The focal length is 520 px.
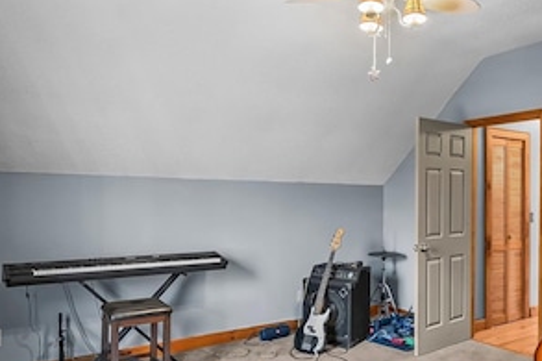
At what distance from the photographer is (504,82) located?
4.19 meters

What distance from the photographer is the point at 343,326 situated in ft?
14.7

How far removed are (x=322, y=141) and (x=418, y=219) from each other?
1.23m

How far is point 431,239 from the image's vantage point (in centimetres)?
421

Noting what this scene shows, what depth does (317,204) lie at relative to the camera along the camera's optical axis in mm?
5288

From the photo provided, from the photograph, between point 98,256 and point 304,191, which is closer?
point 98,256

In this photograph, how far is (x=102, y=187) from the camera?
14.6 feet

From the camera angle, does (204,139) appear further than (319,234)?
No

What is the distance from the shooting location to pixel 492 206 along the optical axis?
477 centimetres

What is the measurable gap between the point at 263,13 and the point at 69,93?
1.35 meters

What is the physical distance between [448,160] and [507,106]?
686 mm

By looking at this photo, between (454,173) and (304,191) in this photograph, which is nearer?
(454,173)

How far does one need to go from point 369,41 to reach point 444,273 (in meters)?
2.04

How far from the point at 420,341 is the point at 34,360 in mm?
2837

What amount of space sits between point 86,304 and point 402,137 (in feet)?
10.3

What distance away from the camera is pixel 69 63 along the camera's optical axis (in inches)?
142

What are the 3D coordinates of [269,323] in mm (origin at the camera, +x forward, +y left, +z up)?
(4993, -27, -1344)

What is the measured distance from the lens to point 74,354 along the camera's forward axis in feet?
14.0

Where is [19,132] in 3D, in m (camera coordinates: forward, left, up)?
(3.94, 1.57, 0.31)

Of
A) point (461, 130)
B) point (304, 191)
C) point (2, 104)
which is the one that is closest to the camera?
point (2, 104)

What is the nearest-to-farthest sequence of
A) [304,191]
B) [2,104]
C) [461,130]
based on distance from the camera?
[2,104]
[461,130]
[304,191]

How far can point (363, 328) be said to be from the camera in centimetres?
460

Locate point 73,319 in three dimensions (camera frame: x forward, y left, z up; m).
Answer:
(4.26, 1.38, -1.03)
